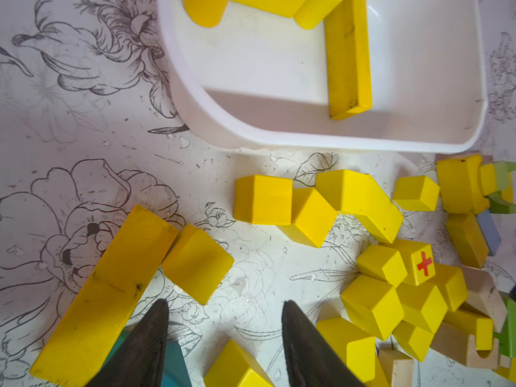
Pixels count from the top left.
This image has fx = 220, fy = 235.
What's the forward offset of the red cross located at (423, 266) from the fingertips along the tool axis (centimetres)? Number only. 8.0
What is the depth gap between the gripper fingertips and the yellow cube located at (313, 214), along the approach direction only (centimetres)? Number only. 6.5
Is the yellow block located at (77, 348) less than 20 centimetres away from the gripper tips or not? Yes
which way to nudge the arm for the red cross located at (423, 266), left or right right
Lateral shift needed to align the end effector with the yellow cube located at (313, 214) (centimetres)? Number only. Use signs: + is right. 6.0
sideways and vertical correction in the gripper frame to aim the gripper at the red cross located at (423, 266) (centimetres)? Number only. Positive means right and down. [17.4, 5.5]
